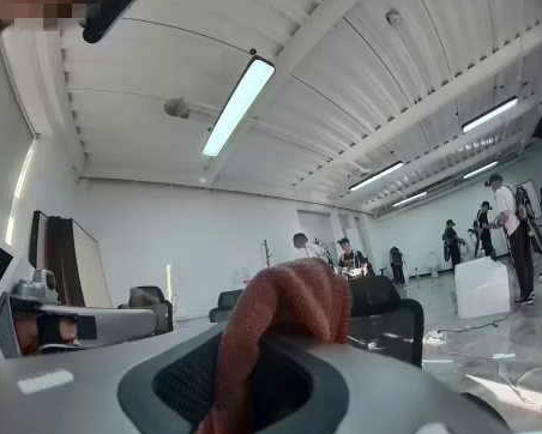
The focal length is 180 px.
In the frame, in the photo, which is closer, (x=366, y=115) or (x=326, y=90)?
(x=326, y=90)

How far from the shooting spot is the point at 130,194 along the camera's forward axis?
2231 mm

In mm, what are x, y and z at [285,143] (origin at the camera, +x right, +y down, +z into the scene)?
(240, -1110, 2681)

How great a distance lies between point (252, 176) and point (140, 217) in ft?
6.77

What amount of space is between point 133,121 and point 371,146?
340.1cm

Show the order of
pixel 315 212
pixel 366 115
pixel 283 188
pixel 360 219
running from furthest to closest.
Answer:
pixel 360 219 > pixel 315 212 > pixel 283 188 > pixel 366 115

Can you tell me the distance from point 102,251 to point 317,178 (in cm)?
386.7

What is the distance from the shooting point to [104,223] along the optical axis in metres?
1.88

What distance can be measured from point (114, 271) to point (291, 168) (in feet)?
10.91

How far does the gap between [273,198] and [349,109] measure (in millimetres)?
2252

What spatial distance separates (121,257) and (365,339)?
2714 millimetres

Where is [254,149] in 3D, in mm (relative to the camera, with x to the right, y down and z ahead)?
(-228, -1028, 2676)

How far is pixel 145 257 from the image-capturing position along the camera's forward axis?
209.6cm

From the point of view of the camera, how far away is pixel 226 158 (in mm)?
2428

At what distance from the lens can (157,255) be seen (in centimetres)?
220.2

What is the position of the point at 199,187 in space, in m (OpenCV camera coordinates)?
(-1.226, -0.529, 2.981)

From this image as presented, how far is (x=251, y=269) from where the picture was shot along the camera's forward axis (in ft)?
9.81

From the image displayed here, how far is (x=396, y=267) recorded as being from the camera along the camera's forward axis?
4988 millimetres

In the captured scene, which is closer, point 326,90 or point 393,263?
point 326,90

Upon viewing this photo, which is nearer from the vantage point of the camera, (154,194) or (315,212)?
(154,194)

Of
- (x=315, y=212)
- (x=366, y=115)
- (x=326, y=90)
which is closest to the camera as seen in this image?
(x=326, y=90)

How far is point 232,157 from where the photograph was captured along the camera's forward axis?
2.75m

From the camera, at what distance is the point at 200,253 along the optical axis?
8.486ft
